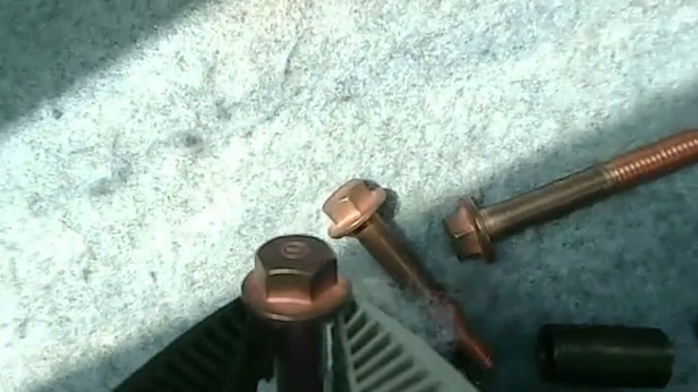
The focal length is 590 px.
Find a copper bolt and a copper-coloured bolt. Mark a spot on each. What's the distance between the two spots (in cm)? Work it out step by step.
Copper bolt: pixel (473, 228), depth ≈ 16.7 cm
Copper-coloured bolt: pixel (352, 205), depth ≈ 16.8 cm
Offset in the image plane ≈ 3.4 cm
Depth offset = 16.8 - 16.7 = 0.1 cm
Distance = √(offset in the image plane² + depth offset²) = √(3.4² + 0.1²) = 3.4 cm
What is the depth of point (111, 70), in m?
0.18
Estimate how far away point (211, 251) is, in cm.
19.2
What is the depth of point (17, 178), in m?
0.19
